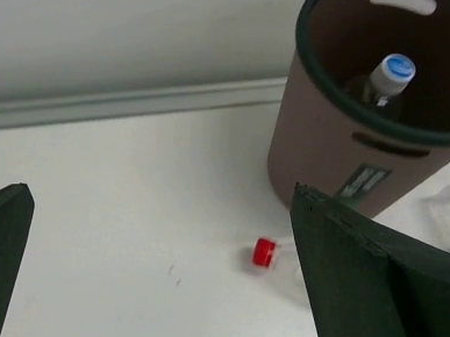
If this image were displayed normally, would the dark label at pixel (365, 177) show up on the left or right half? right
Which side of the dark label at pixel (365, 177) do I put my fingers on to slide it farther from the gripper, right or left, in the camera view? left
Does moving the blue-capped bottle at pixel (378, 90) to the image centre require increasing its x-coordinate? no
